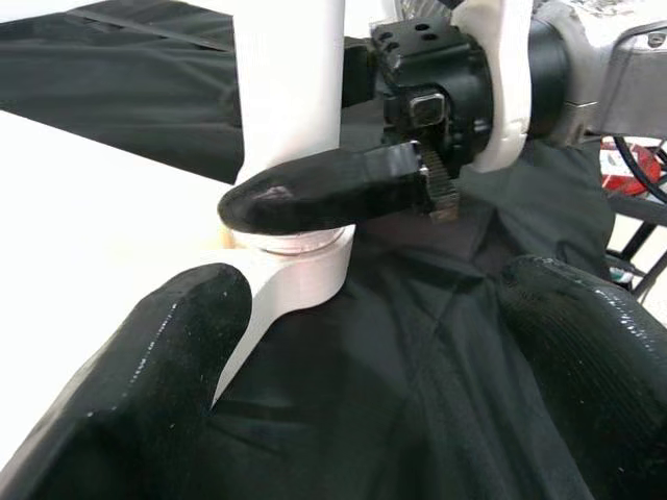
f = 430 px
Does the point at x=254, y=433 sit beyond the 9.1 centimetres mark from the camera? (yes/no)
yes
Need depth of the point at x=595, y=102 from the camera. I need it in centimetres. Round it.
15 centimetres
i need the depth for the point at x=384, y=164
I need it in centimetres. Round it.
13 centimetres
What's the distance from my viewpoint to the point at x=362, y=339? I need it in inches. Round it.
8 inches
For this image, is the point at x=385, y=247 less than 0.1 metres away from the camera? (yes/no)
no
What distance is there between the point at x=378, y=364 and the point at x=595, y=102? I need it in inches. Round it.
5 inches
